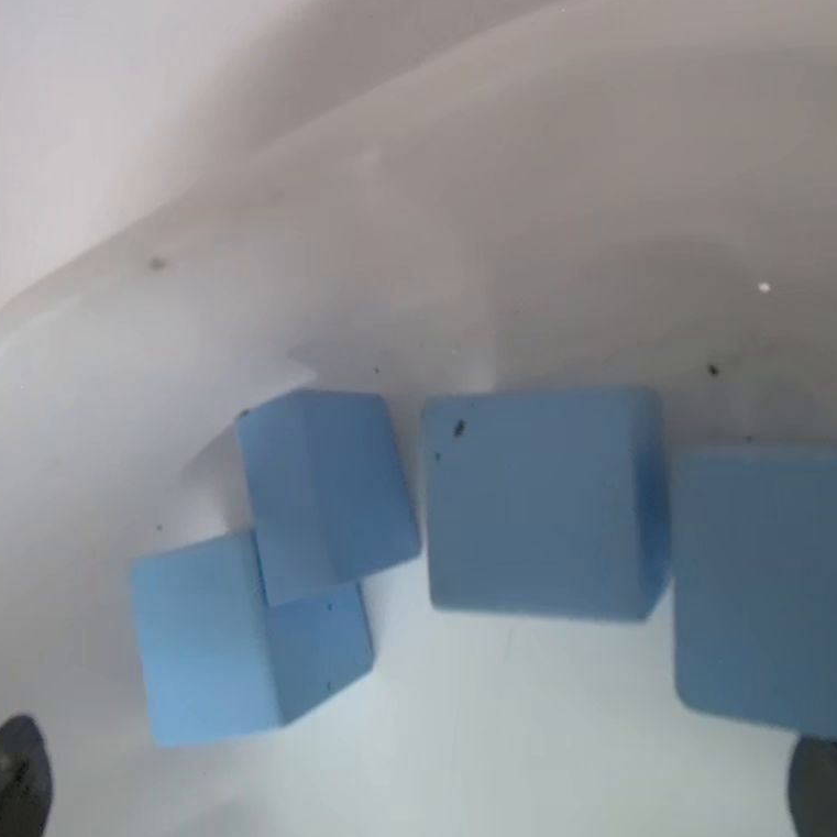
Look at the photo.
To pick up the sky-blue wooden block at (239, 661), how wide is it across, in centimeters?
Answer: 4.0
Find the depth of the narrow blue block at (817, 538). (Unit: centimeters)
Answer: 8.8
